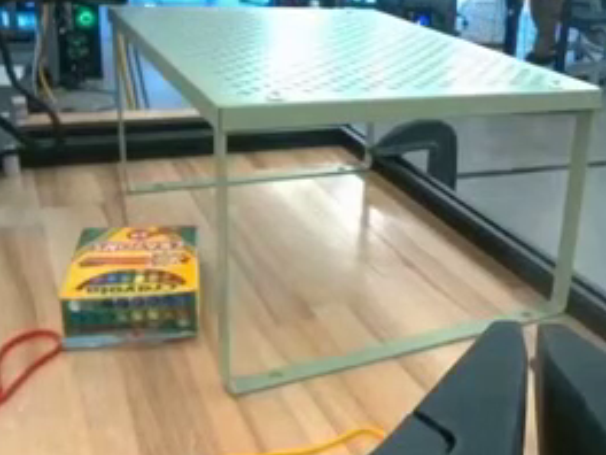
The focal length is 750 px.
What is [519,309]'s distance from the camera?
1.598 feet

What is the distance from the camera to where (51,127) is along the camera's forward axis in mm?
765

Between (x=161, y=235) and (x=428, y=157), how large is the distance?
0.33 m

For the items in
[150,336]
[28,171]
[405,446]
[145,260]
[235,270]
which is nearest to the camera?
[405,446]

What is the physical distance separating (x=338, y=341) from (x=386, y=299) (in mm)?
63

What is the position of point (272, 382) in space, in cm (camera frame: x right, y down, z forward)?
(-1.5, 8.3, 41.5)

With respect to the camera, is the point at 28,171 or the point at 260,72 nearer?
the point at 260,72

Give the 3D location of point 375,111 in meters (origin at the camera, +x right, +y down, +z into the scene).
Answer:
(0.037, -0.058, 0.377)

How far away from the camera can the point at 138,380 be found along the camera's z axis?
1.377 feet

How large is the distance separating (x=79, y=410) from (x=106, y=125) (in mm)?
446

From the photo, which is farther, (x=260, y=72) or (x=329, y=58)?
(x=329, y=58)

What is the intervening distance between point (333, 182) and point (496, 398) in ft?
2.11

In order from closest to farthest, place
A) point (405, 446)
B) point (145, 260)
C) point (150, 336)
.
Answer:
point (405, 446), point (150, 336), point (145, 260)

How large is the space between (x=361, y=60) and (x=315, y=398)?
0.687 feet

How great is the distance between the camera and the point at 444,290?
20.19 inches

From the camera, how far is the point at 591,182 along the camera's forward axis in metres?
3.24

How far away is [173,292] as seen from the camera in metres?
0.45

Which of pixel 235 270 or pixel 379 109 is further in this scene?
pixel 235 270

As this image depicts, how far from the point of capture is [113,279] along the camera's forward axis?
46.9 cm

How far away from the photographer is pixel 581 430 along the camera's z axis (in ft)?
0.24

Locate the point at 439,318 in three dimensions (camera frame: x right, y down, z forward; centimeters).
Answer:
(8.9, 5.9, 47.9)

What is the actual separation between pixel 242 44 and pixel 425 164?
0.31 m

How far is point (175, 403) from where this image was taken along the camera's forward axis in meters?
0.40
